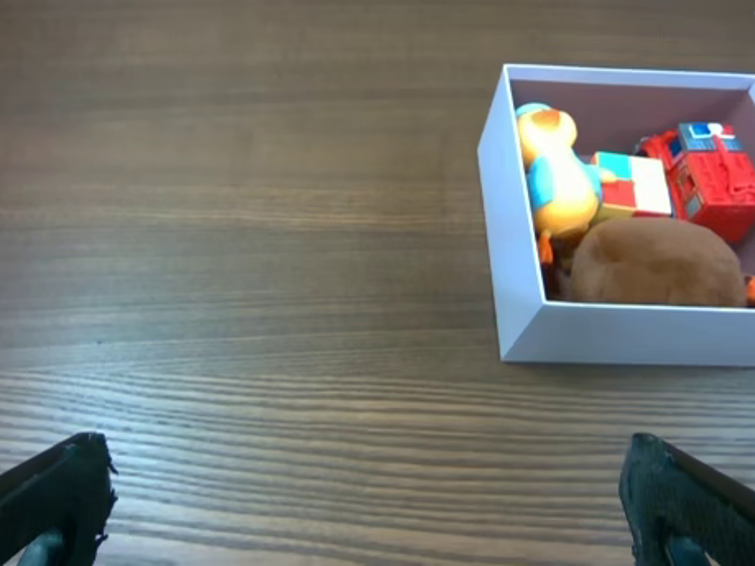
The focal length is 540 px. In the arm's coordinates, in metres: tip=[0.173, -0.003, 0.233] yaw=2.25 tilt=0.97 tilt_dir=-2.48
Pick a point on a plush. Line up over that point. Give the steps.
Plush: pixel (648, 260)
Where the gripper would land: (355, 537)
Gap right in the picture ~ 0.174 m
Gap up in the picture ~ 0.147 m
Picture right, in the arm's axes = (cos(yaw), sin(yaw)) = (cos(2.25), sin(2.25)) = (-0.628, 0.778)
Picture up, in the arm's axes = (-sin(yaw), cos(yaw)) = (-0.778, -0.628)
Move = gap right * picture right + gap up * picture up = 0.174 * (-0.628, 0.778) + 0.147 * (-0.778, -0.628) = (-0.224, 0.043) m
New position = tip + move = (0.173, -0.003) + (-0.224, 0.043) = (-0.051, 0.040) m
Length of the move = sqrt((-0.224)**2 + 0.043**2) = 0.228 m
Lined up already (within 0.02 m)? 0.228 >= 0.02, so no
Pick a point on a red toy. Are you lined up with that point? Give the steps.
Red toy: pixel (721, 201)
Where the gripper would land: (355, 537)
Gap right in the picture ~ 0.240 m
Gap up in the picture ~ 0.199 m
Picture right, in the arm's axes = (cos(yaw), sin(yaw)) = (cos(2.25), sin(2.25)) = (-0.628, 0.778)
Picture up, in the arm's axes = (-sin(yaw), cos(yaw)) = (-0.778, -0.628)
Move = gap right * picture right + gap up * picture up = 0.240 * (-0.628, 0.778) + 0.199 * (-0.778, -0.628) = (-0.306, 0.062) m
New position = tip + move = (0.173, -0.003) + (-0.306, 0.062) = (-0.133, 0.059) m
Length of the move = sqrt((-0.306)**2 + 0.062**2) = 0.312 m
Lined up (within 0.02 m)? 0.312 >= 0.02, so no
